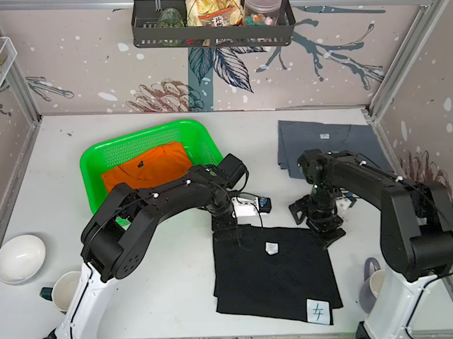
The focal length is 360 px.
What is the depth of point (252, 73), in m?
1.205
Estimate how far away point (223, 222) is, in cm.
86.3
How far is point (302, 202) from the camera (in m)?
0.888
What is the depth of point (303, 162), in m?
0.862
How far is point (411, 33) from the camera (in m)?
1.031
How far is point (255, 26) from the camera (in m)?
0.889
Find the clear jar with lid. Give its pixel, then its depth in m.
(263, 2), 0.839 m
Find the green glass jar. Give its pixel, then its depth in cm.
(170, 16), 91.5 cm
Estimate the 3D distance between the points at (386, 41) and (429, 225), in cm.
75.7
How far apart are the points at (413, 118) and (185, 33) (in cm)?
73.5
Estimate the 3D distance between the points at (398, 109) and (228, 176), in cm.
74.2
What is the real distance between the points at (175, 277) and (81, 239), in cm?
37.1
